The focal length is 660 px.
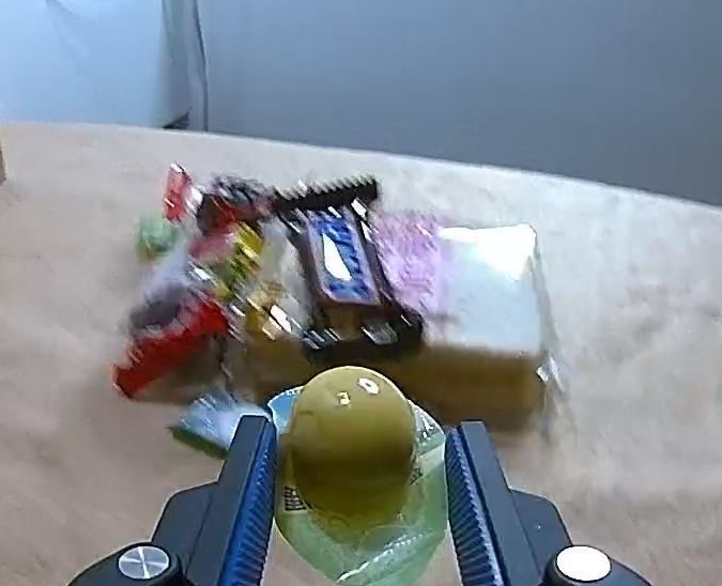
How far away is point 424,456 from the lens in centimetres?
13.3

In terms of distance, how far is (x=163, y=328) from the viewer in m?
0.226

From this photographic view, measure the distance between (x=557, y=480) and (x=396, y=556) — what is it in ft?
0.344

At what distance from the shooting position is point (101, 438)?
8.52 inches

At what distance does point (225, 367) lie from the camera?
9.40 inches

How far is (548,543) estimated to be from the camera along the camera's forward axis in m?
0.085

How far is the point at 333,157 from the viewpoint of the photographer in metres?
0.436

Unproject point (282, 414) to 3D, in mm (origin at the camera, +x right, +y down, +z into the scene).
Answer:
(-15, 24, 127)

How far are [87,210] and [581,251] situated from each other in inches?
11.26

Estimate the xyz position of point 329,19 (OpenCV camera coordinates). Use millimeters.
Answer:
(-40, -356, 808)

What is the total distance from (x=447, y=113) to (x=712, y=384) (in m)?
0.642

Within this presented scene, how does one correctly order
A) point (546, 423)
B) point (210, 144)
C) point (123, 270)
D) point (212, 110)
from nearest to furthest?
1. point (546, 423)
2. point (123, 270)
3. point (210, 144)
4. point (212, 110)

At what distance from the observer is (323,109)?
0.875m

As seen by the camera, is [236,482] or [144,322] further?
[144,322]

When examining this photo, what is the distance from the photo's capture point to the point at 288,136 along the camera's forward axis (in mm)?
912

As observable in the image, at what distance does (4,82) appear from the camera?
0.588 metres

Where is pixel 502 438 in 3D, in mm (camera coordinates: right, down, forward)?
(49, 51, 221)

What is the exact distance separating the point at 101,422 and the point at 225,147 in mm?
275

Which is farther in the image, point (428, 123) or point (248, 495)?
point (428, 123)

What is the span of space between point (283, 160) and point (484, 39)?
0.450 meters

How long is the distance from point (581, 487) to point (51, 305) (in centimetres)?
24.0

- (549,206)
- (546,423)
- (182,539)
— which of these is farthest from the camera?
(549,206)

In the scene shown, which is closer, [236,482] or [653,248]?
[236,482]
